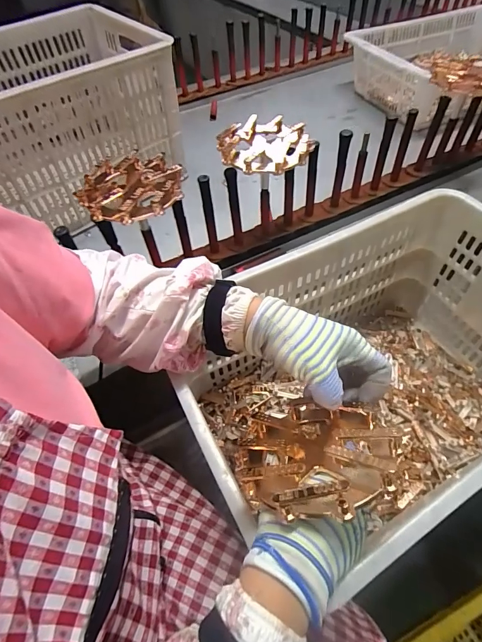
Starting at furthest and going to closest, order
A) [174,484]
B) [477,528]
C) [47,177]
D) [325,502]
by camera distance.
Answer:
1. [477,528]
2. [47,177]
3. [174,484]
4. [325,502]

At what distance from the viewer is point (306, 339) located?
332 millimetres

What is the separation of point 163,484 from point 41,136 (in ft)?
1.837

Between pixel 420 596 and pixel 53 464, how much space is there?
3.770 ft

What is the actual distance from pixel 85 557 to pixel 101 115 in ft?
2.159

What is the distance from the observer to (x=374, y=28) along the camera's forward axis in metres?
1.002

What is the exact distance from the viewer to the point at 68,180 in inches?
25.45

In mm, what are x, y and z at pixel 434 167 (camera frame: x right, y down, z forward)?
(402, -319, 757)

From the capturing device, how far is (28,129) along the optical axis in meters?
0.557

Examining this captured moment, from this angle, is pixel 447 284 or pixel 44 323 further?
pixel 447 284

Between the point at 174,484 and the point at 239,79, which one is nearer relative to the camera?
the point at 174,484

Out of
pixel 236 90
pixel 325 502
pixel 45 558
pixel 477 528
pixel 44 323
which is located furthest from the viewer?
pixel 477 528

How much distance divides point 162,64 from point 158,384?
56.3 cm

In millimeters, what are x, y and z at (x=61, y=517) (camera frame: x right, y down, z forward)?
(-113, 125, 230)

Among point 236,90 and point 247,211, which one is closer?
point 247,211

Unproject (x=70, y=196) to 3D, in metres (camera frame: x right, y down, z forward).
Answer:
(-0.314, -0.230, 0.670)

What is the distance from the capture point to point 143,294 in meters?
0.372

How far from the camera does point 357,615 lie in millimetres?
396

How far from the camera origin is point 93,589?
239 millimetres

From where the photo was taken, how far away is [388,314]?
76.1 centimetres

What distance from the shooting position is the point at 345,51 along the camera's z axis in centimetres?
114.4

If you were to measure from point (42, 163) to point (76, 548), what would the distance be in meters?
0.598

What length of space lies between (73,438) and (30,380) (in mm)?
51
